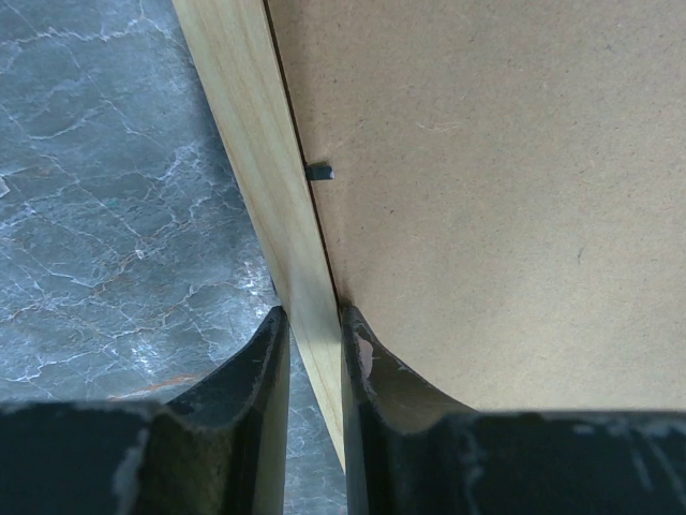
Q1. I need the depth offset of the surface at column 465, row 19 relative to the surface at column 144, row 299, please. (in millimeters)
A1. About -45 mm.

